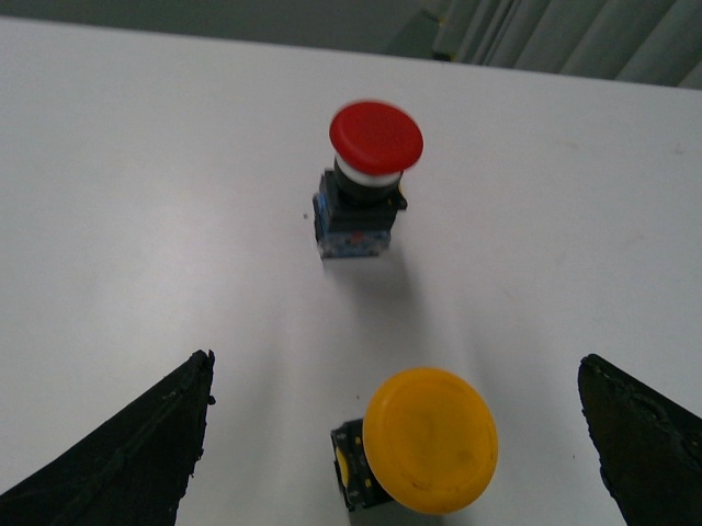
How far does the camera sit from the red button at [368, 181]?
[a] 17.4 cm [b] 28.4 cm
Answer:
a
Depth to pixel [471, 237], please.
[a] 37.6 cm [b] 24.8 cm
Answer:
b
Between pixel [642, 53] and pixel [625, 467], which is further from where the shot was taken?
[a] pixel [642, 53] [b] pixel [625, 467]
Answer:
a
